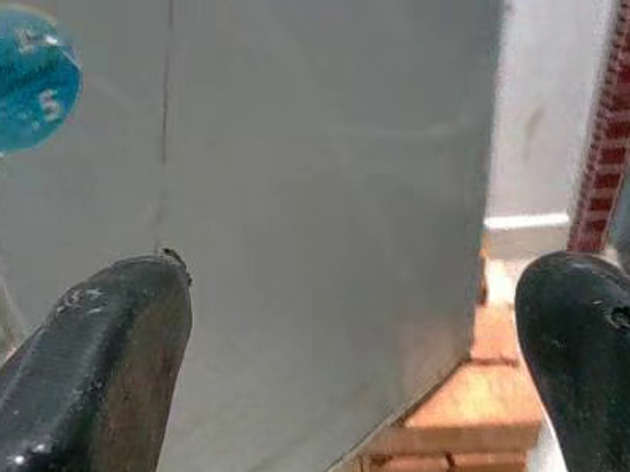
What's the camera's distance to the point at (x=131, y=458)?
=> Approximately 2.9 inches.
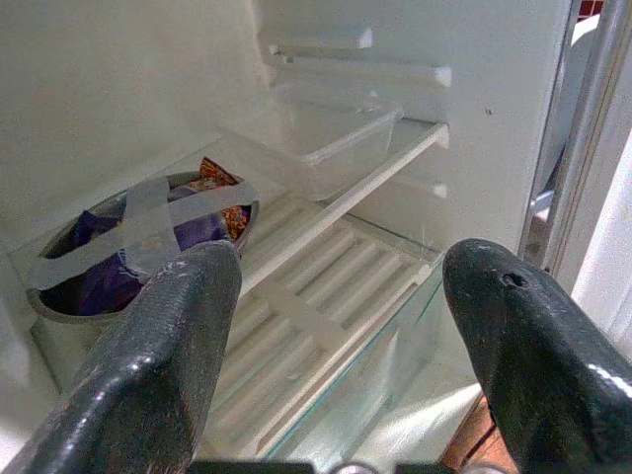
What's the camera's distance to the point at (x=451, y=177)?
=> Approximately 17.5 inches.
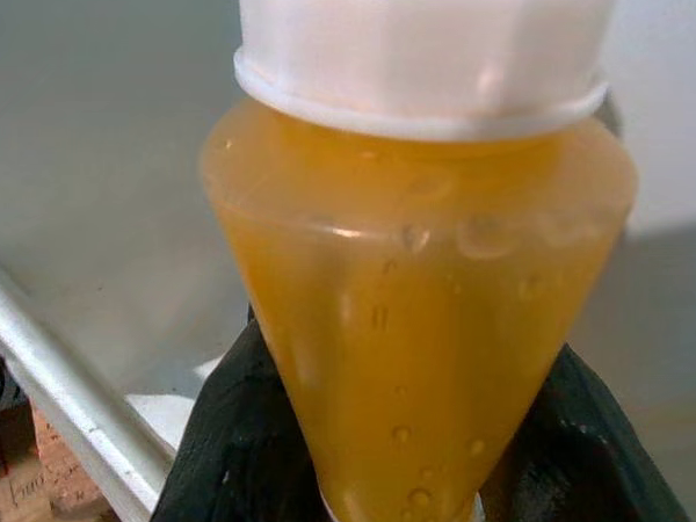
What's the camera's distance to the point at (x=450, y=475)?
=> Approximately 2.5 inches.
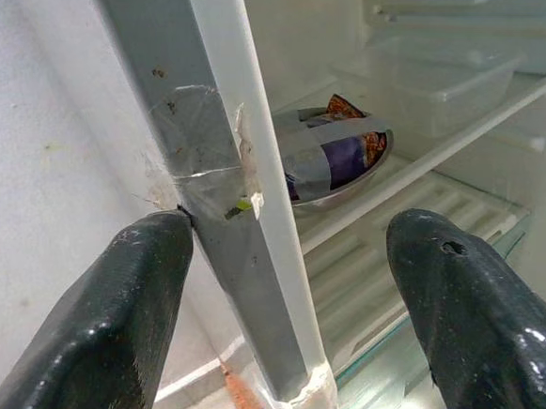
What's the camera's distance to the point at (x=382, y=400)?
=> Approximately 21.0 inches.
